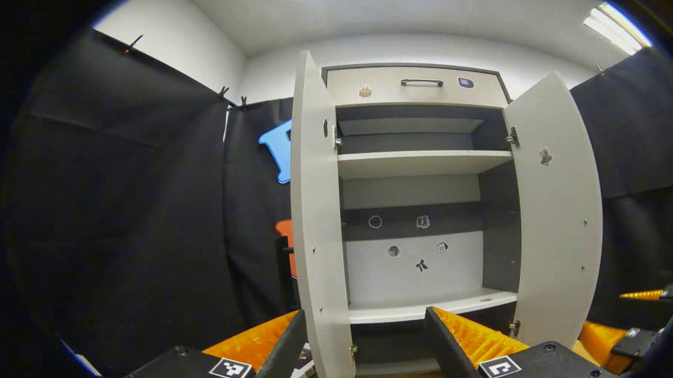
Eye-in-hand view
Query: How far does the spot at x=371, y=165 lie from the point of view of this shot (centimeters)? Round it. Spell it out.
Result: sixty centimetres
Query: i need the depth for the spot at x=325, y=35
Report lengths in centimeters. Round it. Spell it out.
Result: one hundred sixty-six centimetres
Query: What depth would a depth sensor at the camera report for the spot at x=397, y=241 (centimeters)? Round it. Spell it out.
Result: seventy-four centimetres
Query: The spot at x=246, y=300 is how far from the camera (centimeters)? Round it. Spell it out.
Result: ninety-four centimetres
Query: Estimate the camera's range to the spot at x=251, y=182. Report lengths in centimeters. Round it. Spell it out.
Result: one hundred six centimetres
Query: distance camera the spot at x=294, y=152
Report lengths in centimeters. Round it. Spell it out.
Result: twenty-eight centimetres
